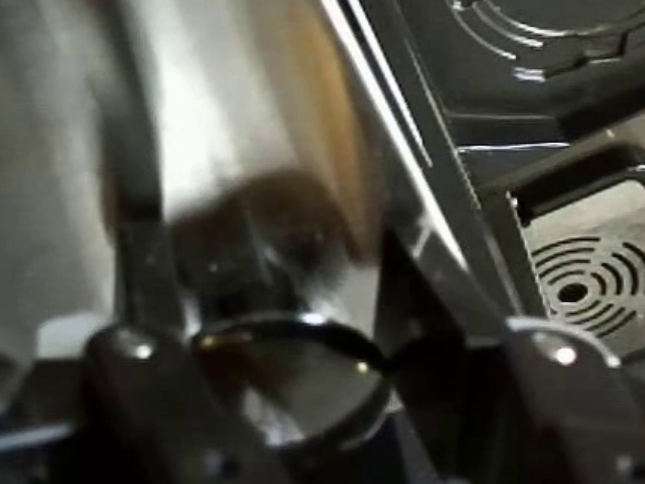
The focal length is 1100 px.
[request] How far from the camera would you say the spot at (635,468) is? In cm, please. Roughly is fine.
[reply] 11 centimeters
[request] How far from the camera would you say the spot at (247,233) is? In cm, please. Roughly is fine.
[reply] 17 centimeters
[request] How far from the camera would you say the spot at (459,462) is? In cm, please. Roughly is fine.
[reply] 16 centimeters
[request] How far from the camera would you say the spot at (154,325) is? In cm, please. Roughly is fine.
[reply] 14 centimeters
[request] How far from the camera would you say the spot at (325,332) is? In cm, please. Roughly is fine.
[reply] 17 centimeters
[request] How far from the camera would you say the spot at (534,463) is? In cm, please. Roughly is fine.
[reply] 13 centimeters
